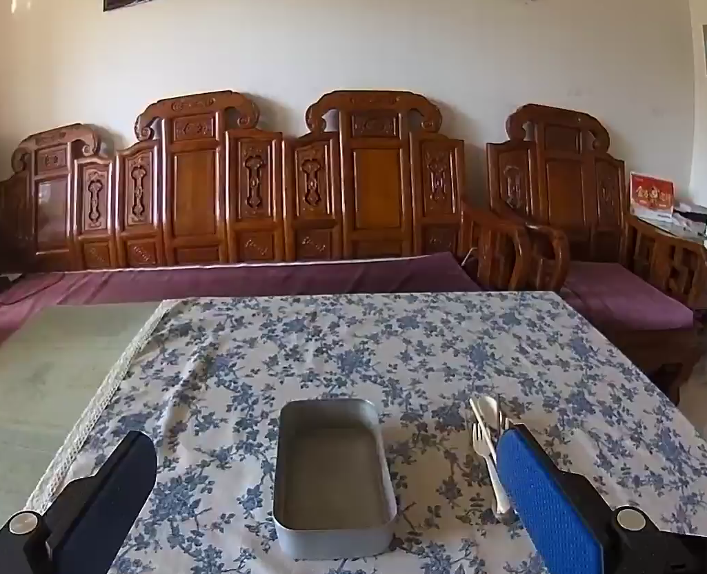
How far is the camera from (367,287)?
1.32m

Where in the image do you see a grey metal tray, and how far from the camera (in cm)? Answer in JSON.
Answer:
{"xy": [332, 475], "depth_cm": 47.5}

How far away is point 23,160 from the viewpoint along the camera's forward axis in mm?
1461

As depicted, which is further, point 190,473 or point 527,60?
point 527,60

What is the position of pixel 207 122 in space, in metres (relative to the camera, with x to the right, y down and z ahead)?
(-0.558, -0.652, 1.503)

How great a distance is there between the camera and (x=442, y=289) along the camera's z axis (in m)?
1.31

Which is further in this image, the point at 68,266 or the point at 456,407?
the point at 68,266

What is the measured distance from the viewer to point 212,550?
1.179 ft

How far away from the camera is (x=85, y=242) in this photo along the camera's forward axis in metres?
1.54

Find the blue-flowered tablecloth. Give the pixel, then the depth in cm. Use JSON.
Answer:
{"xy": [329, 355], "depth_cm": 74.0}

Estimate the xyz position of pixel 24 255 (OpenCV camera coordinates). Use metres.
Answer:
(-1.509, -0.171, 1.525)

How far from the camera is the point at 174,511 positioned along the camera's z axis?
0.40 meters

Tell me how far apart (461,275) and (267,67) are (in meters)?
1.08

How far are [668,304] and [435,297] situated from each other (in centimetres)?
94.0

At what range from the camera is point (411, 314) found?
0.90 metres

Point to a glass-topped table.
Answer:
(5, 396)

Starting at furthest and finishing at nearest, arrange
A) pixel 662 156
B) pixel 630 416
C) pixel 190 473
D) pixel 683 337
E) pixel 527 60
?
pixel 662 156
pixel 527 60
pixel 683 337
pixel 630 416
pixel 190 473

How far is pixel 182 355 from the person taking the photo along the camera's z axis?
726 mm

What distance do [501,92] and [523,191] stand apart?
0.42 meters

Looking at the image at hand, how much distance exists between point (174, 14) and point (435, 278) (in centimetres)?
147.5
